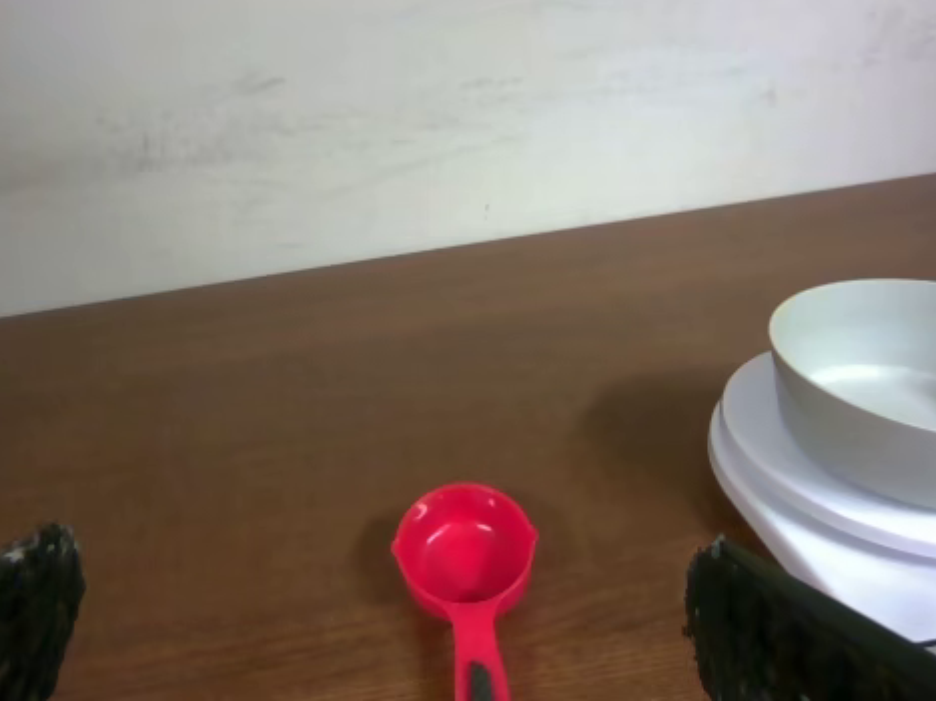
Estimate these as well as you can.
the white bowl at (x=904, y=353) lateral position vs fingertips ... Right: 0.246 m.
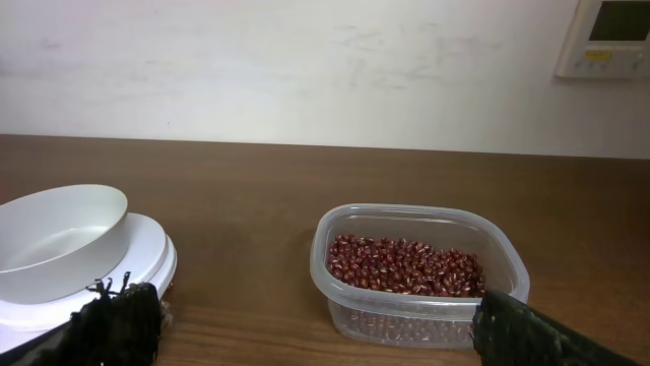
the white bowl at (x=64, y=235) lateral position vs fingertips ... Left: 0.255 m.
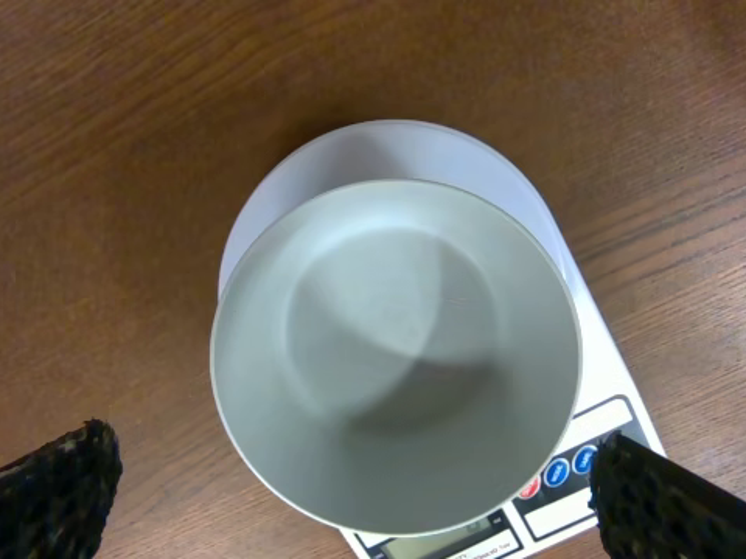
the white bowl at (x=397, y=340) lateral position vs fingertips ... Right: 0.014 m.
